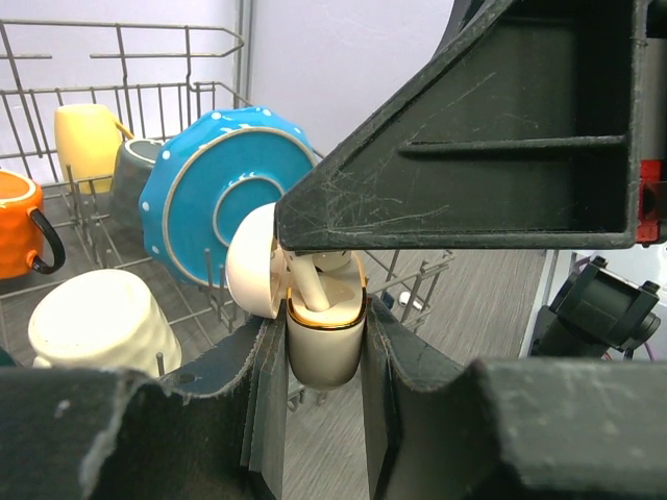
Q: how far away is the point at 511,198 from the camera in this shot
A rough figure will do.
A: Approx. 4 inches.
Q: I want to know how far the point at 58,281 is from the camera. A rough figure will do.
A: Approx. 17 inches.
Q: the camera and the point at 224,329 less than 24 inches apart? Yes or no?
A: Yes.
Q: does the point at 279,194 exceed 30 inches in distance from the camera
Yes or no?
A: No.
